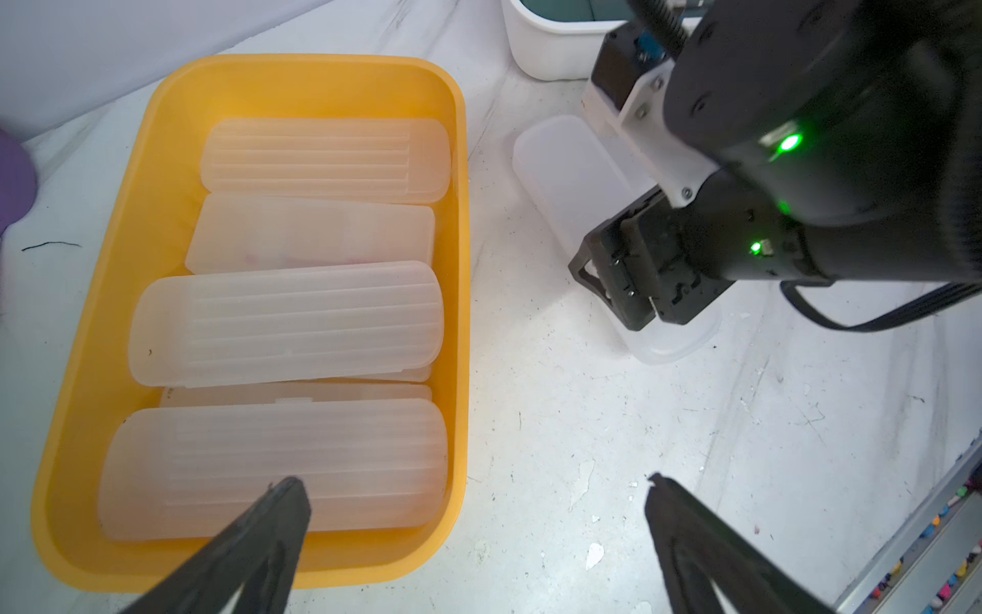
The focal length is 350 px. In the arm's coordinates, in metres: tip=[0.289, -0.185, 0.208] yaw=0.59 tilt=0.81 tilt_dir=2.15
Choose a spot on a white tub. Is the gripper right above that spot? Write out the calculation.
White tub: at (554, 52)
Where the gripper would land: (480, 455)
Offset right in the picture ≈ 0.070 m
Offset up in the picture ≈ 0.340 m
Picture right, in the arm's axes = (cos(yaw), sin(yaw)) = (cos(0.59), sin(0.59)) = (0.831, 0.556)
Picture up, in the arm's axes = (-sin(yaw), cos(yaw)) = (-0.556, 0.831)
Move = offset right * picture right + offset up * picture up = 0.070 * (0.831, 0.556) + 0.340 * (-0.556, 0.831) = (-0.131, 0.321) m
Goal = tip + move = (0.289, -0.185) + (-0.131, 0.321) = (0.158, 0.136) m
Distance to move = sqrt((-0.131)^2 + 0.321^2) = 0.347 m
Lined up (within 0.02 m)? 0.347 >= 0.02, so no
